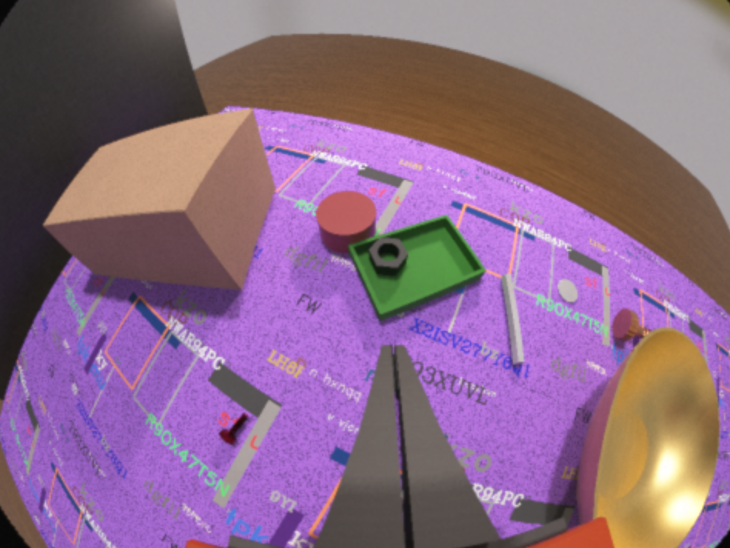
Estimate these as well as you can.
Straight-line distance, the coin at (567, 291) to the nut at (390, 248), in m?
About 0.165m
What's the depth to the bolt at (233, 431), in m?
About 0.146m
Determine the additional camera distance of the tray at (422, 268) over the box at (171, 203). Report lengths in m.
About 0.084m
Tell me how far into the scene the nut at (390, 248) sits, measured from the camera. Report lengths in m.
About 0.214m
Say which is nearer to the lens: the spot at pixel (168, 213) or the coin at (567, 291).
The spot at pixel (168, 213)
